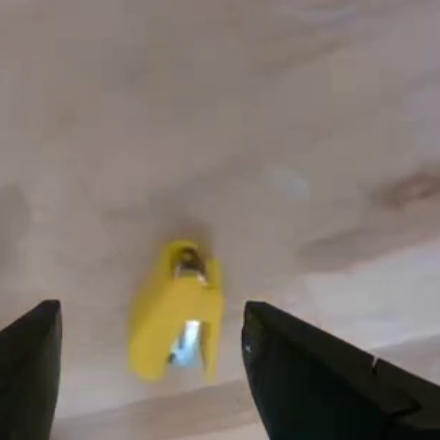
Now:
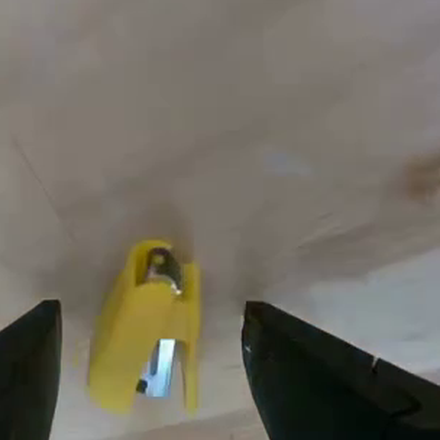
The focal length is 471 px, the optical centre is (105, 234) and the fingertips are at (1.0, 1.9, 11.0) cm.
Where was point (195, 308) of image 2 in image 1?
[218, 295]
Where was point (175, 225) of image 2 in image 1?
[199, 228]
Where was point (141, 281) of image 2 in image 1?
[172, 274]
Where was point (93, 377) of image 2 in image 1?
[131, 350]
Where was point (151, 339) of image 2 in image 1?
[179, 321]
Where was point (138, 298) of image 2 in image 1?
[169, 288]
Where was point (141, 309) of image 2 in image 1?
[170, 296]
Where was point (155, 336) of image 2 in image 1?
[183, 318]
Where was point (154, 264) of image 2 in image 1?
[182, 260]
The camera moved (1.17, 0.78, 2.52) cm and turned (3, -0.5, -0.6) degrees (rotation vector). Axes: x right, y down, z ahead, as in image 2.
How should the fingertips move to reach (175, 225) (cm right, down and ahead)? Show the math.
In image 1: (199, 228)
Lens distortion: small
Corrected for the turn = (199, 228) rotated by (-3, 0.5, 0.6) degrees = (203, 254)
Shift in y = 254 − 225 = 29 px
Pixels from centre = 254 − 234 = 20 px
Depth = (focal length × move down − pixels from centre × move ahead) / shift = (471 × 0.78 − 20 × 2.52) / 29 = (367.38 − 50.4) / 29 = 316.98 / 29 = 10.9 cm
Right of the camera = (x − centre x) × depth / focal length = (175 − 105) × 10.9 / 471 = 1.6 cm
Down from the camera = (y − centre y) × depth / focal length = (225 − 234) × 10.9 / 471 = -0.2 cm
Offset = (right, down, depth) − fingertips = (1.6, -0.2, 10.9) − (1.0, 1.9, 11.0) = (0.6, -2.1, -0.1) cm
Between the fingers? no
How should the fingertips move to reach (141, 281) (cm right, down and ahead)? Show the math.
In image 1: (172, 274)
Lens distortion: small
Corrected for the turn = (172, 274) rotated by (-3, 0.5, 0.6) degrees = (176, 300)
Shift in x = 176 − 141 = 35 px
Pixels from centre = 176 − 105 = 71 px
Depth = (focal length × move right − pixels from centre × move ahead) / shift = (471 × 1.17 − 71 × 2.52) / 35 = (551.07 − 178.92) / 35 = 372.15 / 35 = 10.6 cm
Right of the camera = (x − centre x) × depth / focal length = (141 − 105) × 10.6 / 471 = 0.8 cm
Down from the camera = (y − centre y) × depth / focal length = (281 − 234) × 10.6 / 471 = 1.1 cm
Offset = (right, down, depth) − fingertips = (0.8, 1.1, 10.6) − (1.0, 1.9, 11.0) = (-0.2, -0.8, -0.4) cm
Between the fingers? yes
